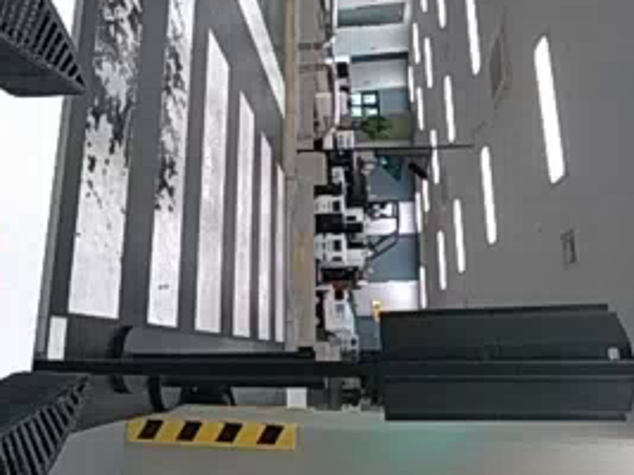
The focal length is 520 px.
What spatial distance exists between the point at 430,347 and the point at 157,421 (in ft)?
4.559

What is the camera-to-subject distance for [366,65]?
1082.6 centimetres

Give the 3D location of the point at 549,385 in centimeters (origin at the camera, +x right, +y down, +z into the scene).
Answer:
(67.8, 43.6, 157.9)

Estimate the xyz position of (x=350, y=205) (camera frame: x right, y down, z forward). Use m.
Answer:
(0.636, -0.655, 10.534)

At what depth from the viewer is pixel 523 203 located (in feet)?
17.972

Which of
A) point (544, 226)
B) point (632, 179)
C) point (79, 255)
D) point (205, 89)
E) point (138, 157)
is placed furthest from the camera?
point (544, 226)

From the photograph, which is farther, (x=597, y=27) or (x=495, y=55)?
(x=495, y=55)

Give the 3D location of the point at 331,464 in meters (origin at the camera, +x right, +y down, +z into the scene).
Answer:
(0.054, 0.965, 2.214)

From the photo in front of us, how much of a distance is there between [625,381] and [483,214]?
590.7cm

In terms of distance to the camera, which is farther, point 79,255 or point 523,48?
point 523,48

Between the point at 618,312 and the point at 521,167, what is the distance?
2363 mm

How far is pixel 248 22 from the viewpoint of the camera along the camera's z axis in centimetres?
504.5

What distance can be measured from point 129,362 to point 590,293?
3436 mm

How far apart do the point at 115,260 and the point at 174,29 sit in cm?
159.1

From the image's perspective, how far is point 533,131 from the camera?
5101 millimetres

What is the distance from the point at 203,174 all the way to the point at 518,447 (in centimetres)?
250.1

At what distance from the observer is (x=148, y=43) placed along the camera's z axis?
2.701 m

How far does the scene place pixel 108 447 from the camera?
6.998ft

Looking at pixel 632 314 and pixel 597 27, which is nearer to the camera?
pixel 632 314

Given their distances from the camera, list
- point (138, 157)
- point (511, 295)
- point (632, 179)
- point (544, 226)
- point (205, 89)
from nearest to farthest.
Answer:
1. point (138, 157)
2. point (632, 179)
3. point (205, 89)
4. point (544, 226)
5. point (511, 295)

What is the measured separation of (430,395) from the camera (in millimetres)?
1621

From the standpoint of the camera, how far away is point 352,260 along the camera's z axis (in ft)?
33.931

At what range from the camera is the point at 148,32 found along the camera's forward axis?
2.705 meters
